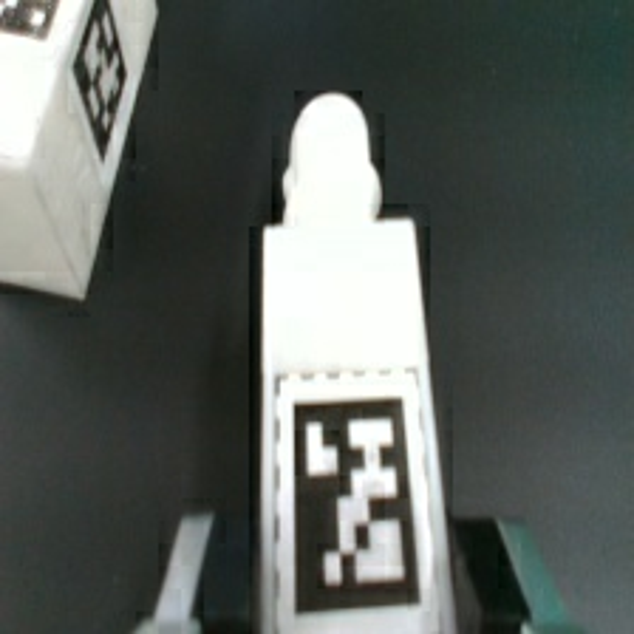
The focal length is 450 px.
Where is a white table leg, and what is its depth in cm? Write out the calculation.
Pixel: (346, 369)
Opposite edges: (261, 365), (428, 365)
Apparent span = 428 - 261 = 167 px
Physical span ≈ 3.1 cm
Depth = focal length · physical span / apparent span = 450 · 3.1 / 167 = 8.4 cm
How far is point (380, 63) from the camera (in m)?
0.15
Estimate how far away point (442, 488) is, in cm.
10.8
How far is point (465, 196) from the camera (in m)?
0.13
